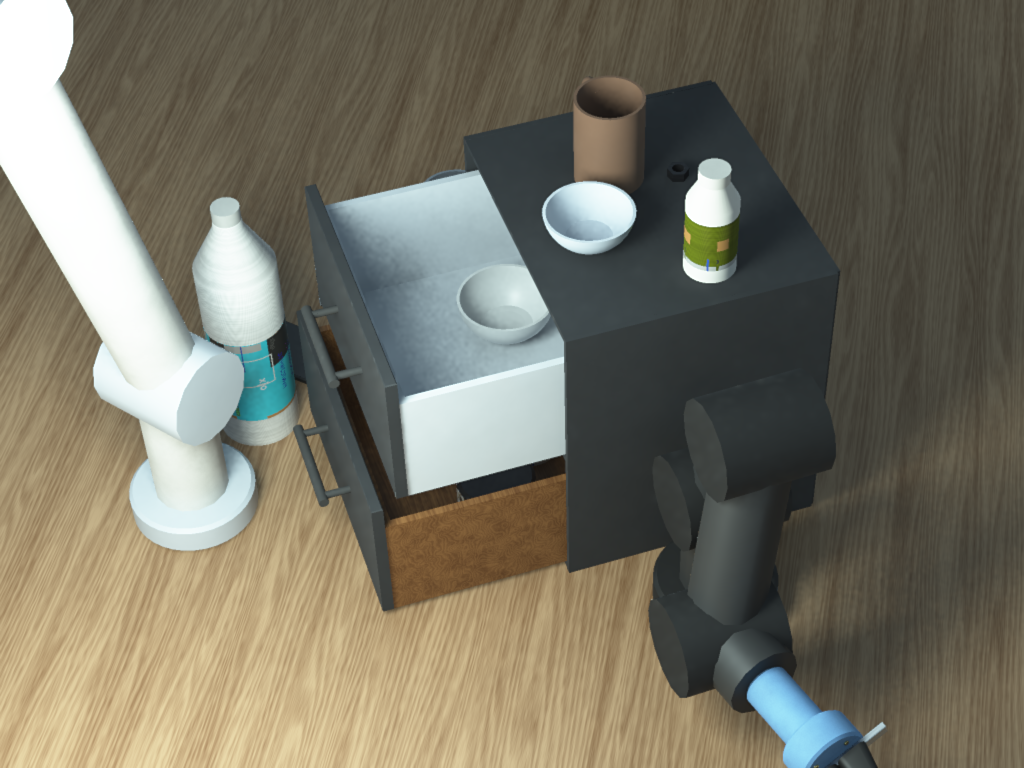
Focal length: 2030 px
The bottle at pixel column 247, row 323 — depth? 212cm, roughly.
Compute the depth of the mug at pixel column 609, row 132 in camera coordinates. Approximately 195cm.
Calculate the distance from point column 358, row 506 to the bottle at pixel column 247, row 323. Somewhere around 23cm.
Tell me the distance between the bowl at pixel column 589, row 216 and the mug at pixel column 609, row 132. Just about 9cm.
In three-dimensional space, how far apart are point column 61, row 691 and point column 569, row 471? Best guess: 55cm.
